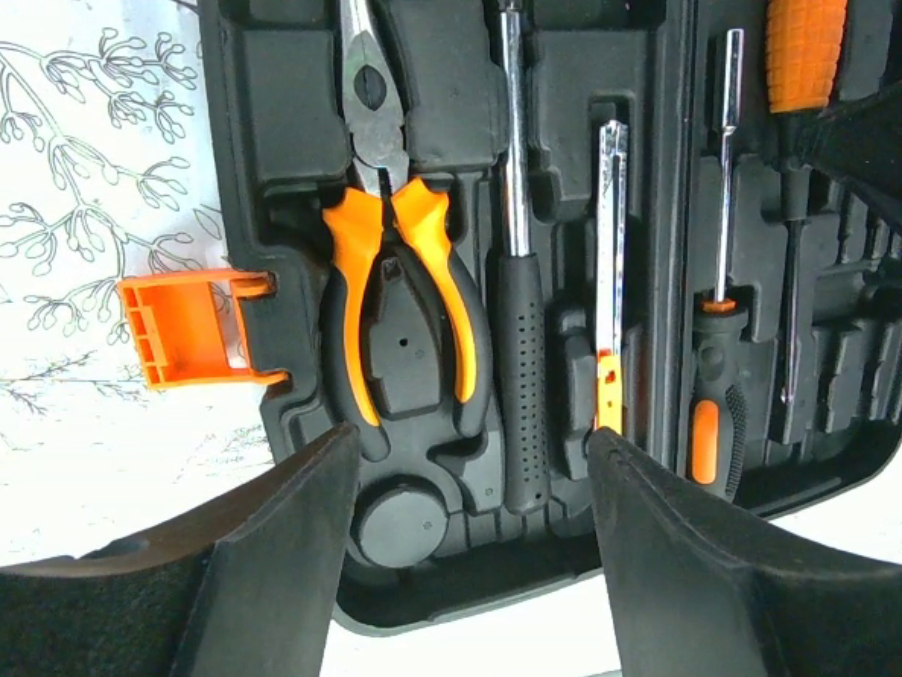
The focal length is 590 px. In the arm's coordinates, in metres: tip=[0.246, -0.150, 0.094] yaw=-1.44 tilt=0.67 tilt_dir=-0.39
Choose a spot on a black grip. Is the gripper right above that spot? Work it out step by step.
Black grip: at (520, 336)
Where the gripper would land: (408, 365)
Offset right in the picture ≈ 0.041 m
Offset up in the picture ≈ 0.007 m
Picture right, in the arm's axes = (cos(yaw), sin(yaw)) = (cos(-1.44), sin(-1.44)) = (0.130, -0.991)
Picture up, in the arm's axes = (-sin(yaw), cos(yaw)) = (0.991, 0.130)
Move = offset right * picture right + offset up * picture up = 0.041 * (0.130, -0.991) + 0.007 * (0.991, 0.130) = (0.012, -0.040) m
New position = tip + move = (0.246, -0.150) + (0.012, -0.040) = (0.258, -0.190) m
Length of the move = sqrt(0.012^2 + (-0.040)^2) = 0.042 m
Lined up (within 0.02 m)? 0.042 >= 0.02, so no
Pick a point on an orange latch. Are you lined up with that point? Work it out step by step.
Orange latch: at (169, 306)
Where the gripper would land: (408, 365)
Offset right in the picture ≈ -0.073 m
Offset up in the picture ≈ 0.023 m
Picture right, in the arm's axes = (cos(yaw), sin(yaw)) = (cos(-1.44), sin(-1.44)) = (0.130, -0.991)
Picture up, in the arm's axes = (-sin(yaw), cos(yaw)) = (0.991, 0.130)
Move = offset right * picture right + offset up * picture up = -0.073 * (0.130, -0.991) + 0.023 * (0.991, 0.130) = (0.013, 0.075) m
New position = tip + move = (0.246, -0.150) + (0.013, 0.075) = (0.259, -0.075) m
Length of the move = sqrt(0.013^2 + 0.075^2) = 0.076 m
Lined up (within 0.02 m)? 0.076 >= 0.02, so no
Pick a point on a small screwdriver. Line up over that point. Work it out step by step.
Small screwdriver: at (717, 413)
Where the gripper would land: (408, 365)
Offset right in the picture ≈ 0.129 m
Offset up in the picture ≈ -0.032 m
Picture right, in the arm's axes = (cos(yaw), sin(yaw)) = (cos(-1.44), sin(-1.44)) = (0.130, -0.991)
Picture up, in the arm's axes = (-sin(yaw), cos(yaw)) = (0.991, 0.130)
Move = offset right * picture right + offset up * picture up = 0.129 * (0.130, -0.991) + (-0.032) * (0.991, 0.130) = (-0.015, -0.132) m
New position = tip + move = (0.246, -0.150) + (-0.015, -0.132) = (0.231, -0.282) m
Length of the move = sqrt((-0.015)^2 + (-0.132)^2) = 0.133 m
Lined up before the move (within 0.02 m)? 0.133 >= 0.02, so no
